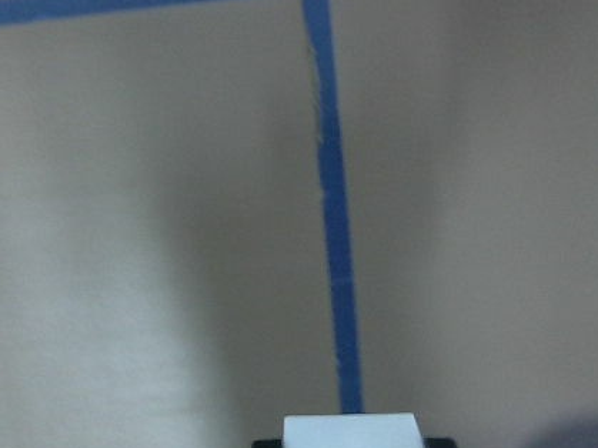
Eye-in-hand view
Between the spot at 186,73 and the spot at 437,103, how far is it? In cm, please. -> 9.9 cm
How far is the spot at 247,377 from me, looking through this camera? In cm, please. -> 29.9 cm
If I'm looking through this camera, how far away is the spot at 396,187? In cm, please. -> 27.4 cm
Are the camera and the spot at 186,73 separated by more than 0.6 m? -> no
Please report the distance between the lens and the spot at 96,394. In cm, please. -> 30.0 cm
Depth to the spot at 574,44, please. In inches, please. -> 10.1 in
